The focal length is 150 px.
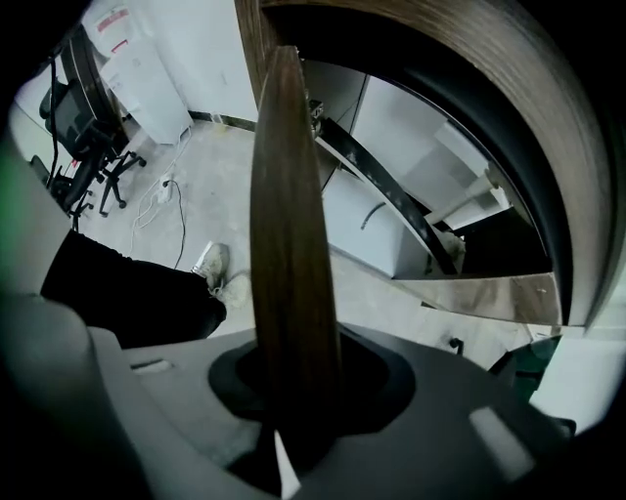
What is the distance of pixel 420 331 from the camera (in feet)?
2.201

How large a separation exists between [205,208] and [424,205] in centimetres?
114.3

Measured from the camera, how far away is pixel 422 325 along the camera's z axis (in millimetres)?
677

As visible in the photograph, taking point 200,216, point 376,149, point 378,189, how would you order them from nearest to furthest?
1. point 378,189
2. point 376,149
3. point 200,216

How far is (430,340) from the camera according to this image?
668 mm

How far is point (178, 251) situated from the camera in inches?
24.05

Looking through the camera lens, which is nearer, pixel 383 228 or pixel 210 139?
pixel 383 228

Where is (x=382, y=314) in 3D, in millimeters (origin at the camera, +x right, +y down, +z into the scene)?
(336, 317, 668)

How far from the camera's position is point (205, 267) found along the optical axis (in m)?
0.565

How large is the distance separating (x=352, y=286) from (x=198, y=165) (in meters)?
1.155

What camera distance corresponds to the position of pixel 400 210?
0.962ft

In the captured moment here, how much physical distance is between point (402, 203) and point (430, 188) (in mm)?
472

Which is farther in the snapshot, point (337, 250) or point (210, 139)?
point (210, 139)

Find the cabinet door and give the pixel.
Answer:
[289, 244]

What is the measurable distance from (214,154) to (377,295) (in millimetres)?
1251

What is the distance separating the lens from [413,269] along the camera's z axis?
0.513 metres

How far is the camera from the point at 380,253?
1.679 feet

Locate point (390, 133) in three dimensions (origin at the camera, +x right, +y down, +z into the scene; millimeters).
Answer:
(291, -460, 445)
